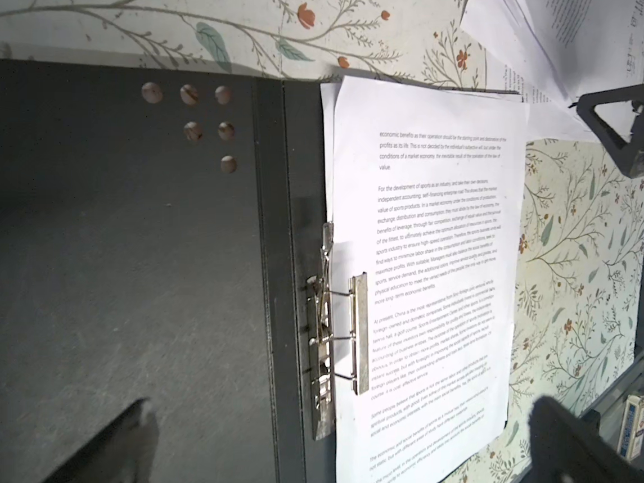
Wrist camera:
> If the image were rotated 180 degrees, which side of the metal clip near (x=361, y=334) would the folder near (x=36, y=245) be on, right or left?
(A) left
(B) right
(B) right
> Which edge of the photo, right or left, is the folder near (x=36, y=245) farther from?
(A) right
(B) left
(A) right
